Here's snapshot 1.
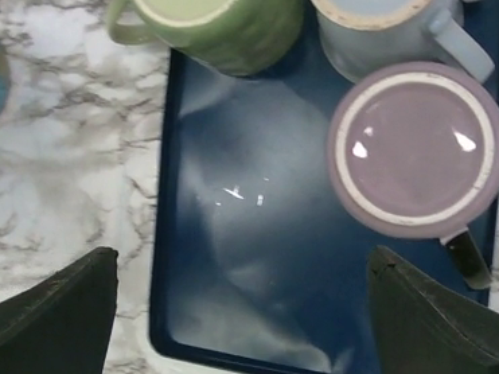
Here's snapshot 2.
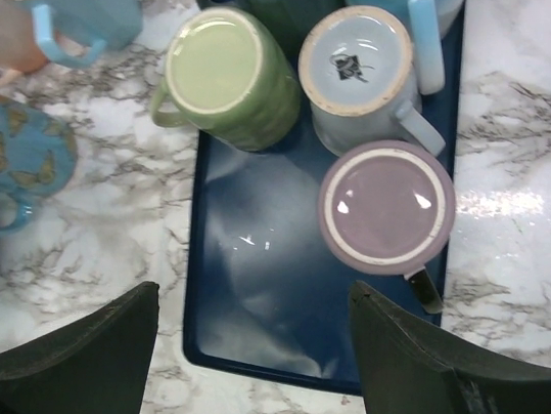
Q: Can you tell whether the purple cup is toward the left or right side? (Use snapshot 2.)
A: right
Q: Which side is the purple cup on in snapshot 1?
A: right
